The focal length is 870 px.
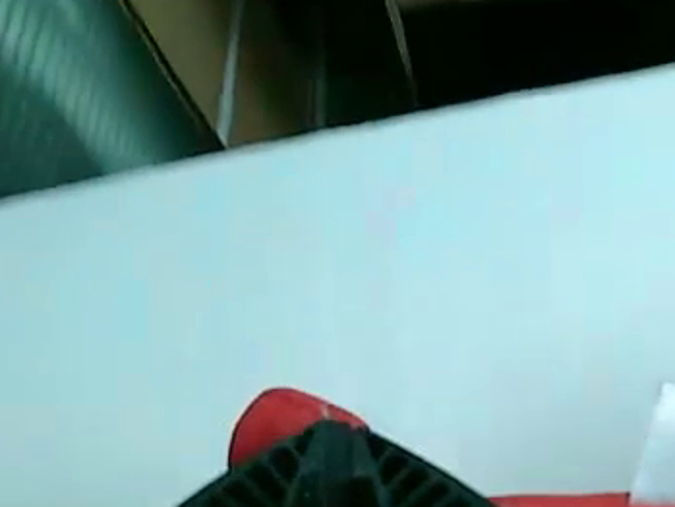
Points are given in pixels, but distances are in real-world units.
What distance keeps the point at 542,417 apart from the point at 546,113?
0.218m

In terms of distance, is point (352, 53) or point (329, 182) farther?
point (352, 53)

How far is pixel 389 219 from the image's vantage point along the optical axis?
531 millimetres

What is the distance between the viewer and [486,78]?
1.233 metres

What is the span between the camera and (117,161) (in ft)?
4.000

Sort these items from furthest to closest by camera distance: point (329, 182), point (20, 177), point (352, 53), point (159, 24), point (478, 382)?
point (352, 53), point (159, 24), point (20, 177), point (329, 182), point (478, 382)

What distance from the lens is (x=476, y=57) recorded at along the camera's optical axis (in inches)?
47.89

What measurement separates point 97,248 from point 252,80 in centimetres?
115.6

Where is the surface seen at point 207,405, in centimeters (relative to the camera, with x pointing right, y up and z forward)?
(-7.1, -8.4, 48.3)

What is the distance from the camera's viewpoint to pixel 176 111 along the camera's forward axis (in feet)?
4.646

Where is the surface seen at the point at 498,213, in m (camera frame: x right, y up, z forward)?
(0.094, 0.023, 0.510)

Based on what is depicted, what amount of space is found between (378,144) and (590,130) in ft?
0.445

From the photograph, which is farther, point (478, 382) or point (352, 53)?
point (352, 53)

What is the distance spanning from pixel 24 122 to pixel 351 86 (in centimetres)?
95.0

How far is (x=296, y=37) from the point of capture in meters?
1.993

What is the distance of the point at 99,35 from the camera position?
120.8 centimetres

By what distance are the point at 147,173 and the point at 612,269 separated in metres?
0.327

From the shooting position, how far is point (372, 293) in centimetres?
49.9

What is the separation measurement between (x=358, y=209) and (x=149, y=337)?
0.148 m

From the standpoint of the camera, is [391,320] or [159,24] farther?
[159,24]

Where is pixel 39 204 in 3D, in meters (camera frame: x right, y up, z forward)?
(-0.208, 0.034, 0.633)

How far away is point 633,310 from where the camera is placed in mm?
444

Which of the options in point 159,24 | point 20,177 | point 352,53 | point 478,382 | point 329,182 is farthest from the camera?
point 352,53
